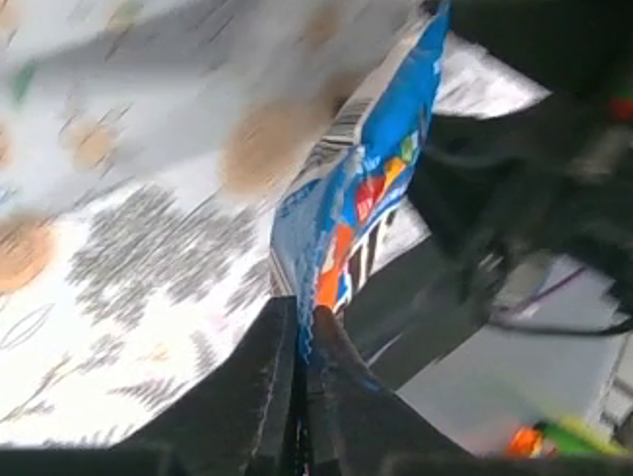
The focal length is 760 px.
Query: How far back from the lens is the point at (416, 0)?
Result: 33.2cm
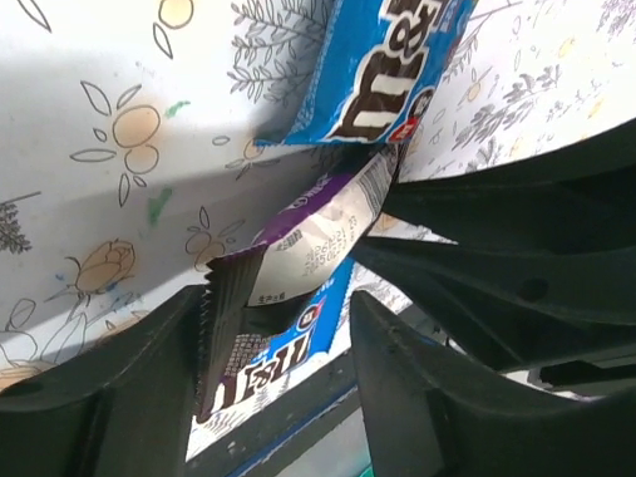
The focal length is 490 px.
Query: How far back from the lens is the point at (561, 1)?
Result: 24.9cm
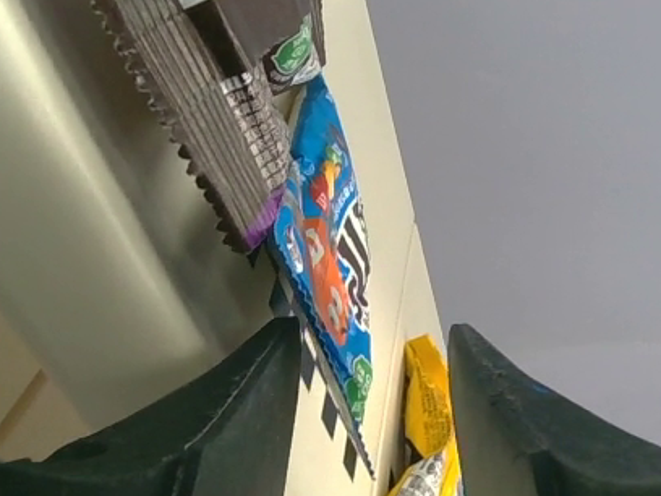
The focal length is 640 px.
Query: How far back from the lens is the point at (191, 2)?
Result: 10.1cm
